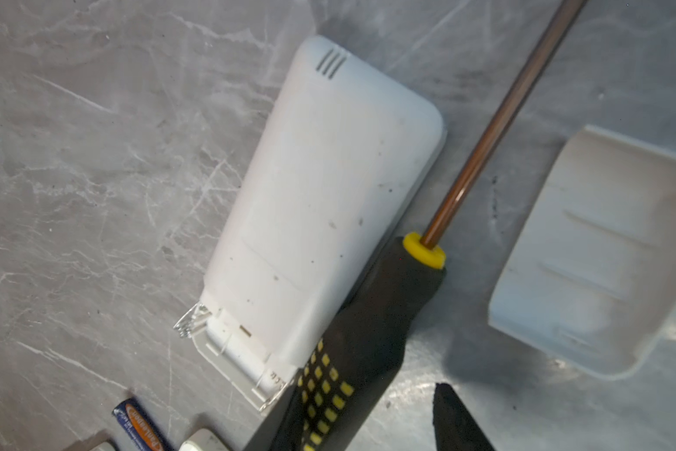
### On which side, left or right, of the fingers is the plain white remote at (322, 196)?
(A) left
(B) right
(A)

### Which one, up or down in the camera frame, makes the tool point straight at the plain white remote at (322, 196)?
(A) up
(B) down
(A)

